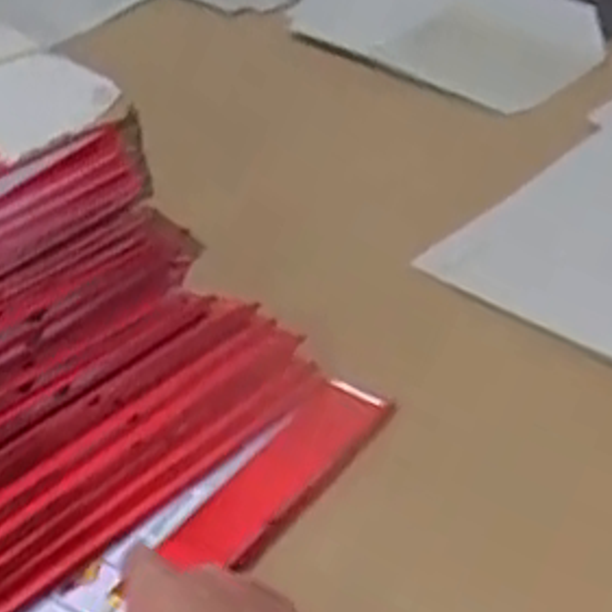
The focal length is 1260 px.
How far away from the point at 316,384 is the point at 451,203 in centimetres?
38.0

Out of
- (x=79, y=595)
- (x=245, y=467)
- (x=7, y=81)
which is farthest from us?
(x=7, y=81)

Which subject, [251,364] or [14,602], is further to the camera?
[251,364]

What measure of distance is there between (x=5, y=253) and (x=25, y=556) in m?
0.186

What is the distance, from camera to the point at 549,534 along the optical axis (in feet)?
2.240

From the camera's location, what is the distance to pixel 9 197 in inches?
30.57

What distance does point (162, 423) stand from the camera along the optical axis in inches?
28.73

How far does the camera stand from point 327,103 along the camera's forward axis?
1.102 metres

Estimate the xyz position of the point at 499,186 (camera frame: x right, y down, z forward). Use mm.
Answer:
(161, -100, 1071)

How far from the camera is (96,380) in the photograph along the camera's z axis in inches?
28.75

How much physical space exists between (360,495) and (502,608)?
0.320 feet

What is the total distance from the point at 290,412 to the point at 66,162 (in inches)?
8.73

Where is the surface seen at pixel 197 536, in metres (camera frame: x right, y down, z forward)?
(-0.061, 0.130, 0.706)

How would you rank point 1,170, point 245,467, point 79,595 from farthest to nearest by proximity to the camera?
point 1,170
point 245,467
point 79,595

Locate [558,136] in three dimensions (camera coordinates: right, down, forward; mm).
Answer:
(198, -134, 1014)

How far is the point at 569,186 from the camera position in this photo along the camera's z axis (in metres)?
0.986

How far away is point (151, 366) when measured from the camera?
744mm

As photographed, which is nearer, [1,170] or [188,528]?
[188,528]

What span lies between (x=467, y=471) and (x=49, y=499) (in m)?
0.231

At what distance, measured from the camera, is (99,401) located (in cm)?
72.4

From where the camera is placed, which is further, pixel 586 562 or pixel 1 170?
pixel 1 170

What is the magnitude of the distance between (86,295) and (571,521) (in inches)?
12.19

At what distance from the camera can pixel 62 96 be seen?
35.30 inches
